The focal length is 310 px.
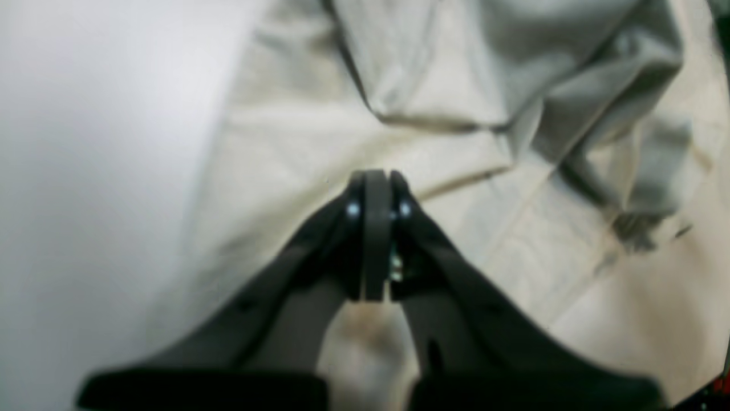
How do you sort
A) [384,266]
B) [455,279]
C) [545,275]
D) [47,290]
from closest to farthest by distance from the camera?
[455,279] < [384,266] < [47,290] < [545,275]

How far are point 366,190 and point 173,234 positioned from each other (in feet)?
0.374

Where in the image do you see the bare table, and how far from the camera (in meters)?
(85, 171), 0.146 meters

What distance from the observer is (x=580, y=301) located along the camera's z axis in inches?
9.05

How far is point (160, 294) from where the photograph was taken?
0.152 metres

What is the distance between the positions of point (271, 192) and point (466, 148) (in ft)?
0.412

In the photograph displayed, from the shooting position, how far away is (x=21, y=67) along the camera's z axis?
0.140 meters

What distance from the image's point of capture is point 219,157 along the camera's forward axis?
0.163 metres

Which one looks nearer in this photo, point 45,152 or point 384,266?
point 384,266

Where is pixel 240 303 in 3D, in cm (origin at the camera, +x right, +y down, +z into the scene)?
(-2.7, 1.9, 6.4)

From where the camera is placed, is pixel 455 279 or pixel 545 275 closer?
pixel 455 279

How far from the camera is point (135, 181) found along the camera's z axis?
0.152 meters

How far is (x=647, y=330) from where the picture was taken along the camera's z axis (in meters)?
0.254

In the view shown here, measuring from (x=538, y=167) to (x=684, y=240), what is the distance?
181 millimetres

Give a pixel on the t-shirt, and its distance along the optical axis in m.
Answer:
(320, 131), 0.177 m

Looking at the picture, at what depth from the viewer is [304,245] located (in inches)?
3.23

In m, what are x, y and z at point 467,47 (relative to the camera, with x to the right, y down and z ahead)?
(0.065, -0.108, 0.207)

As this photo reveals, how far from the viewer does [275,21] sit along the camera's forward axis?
0.173m

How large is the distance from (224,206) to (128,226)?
0.147 ft
